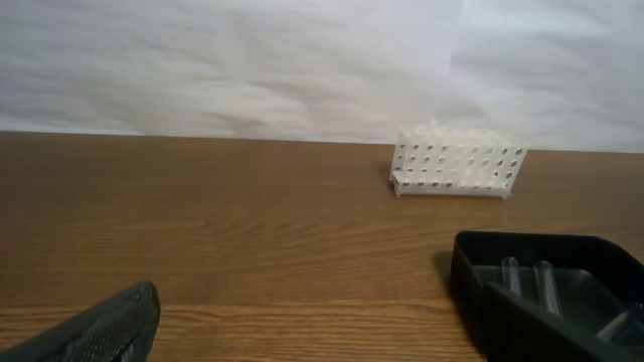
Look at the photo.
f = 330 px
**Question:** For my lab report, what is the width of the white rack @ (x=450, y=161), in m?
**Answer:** Approx. 0.097 m.

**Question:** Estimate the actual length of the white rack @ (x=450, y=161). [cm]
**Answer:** Approx. 18.7 cm.

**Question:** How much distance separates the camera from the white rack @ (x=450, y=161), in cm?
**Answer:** Approx. 47.3 cm.

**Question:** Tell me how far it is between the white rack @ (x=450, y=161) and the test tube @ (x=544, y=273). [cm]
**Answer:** Approx. 18.3 cm.

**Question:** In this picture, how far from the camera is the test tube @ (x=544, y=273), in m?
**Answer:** Approx. 0.363 m.

